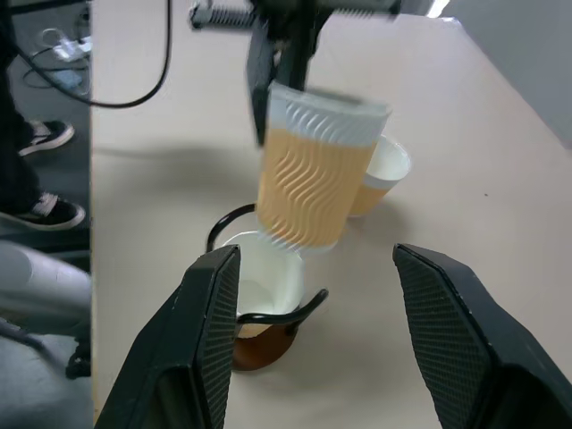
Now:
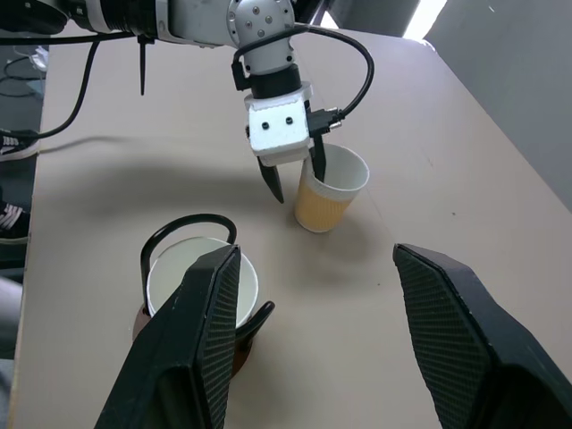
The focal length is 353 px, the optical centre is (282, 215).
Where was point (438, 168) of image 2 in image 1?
[469, 151]
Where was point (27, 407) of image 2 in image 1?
[110, 376]
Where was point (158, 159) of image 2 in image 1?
[202, 149]
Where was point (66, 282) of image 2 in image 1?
[130, 266]
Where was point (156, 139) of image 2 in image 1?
[198, 130]
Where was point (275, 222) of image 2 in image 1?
hidden
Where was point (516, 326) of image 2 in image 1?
on the gripper
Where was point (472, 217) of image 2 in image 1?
[504, 199]
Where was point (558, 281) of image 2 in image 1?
out of view
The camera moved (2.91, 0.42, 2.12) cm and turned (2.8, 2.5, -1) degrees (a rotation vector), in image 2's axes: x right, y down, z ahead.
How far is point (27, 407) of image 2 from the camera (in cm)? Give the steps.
Match in image 1: (110, 376)
Lens distortion: small
Without the rotation = (110, 376) rotated by (-2.8, -2.5, 1) degrees = (83, 398)
Shift in x = 83 - 27 = 56 px
Pixels from centre = 83 - 282 = -199 px
Depth = (focal length * move right - pixels from centre * move ahead) / shift = (353 * 2.91 - (-199) * 2.12) / 56 = (1027.23 - (-421.88)) / 56 = 1449.11 / 56 = 25.9 cm
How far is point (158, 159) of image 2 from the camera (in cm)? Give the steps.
Match in image 1: (202, 149)
Lens distortion: small
Without the rotation = (202, 149) rotated by (-2.8, -2.5, 1) degrees = (187, 165)
Shift in x = 187 - 158 = 29 px
Pixels from centre = 187 - 282 = -95 px
Depth = (focal length * move right - pixels from centre * move ahead) / shift = (353 * 2.91 - (-95) * 2.12) / 29 = (1027.23 - (-201.4)) / 29 = 1228.63 / 29 = 42.4 cm
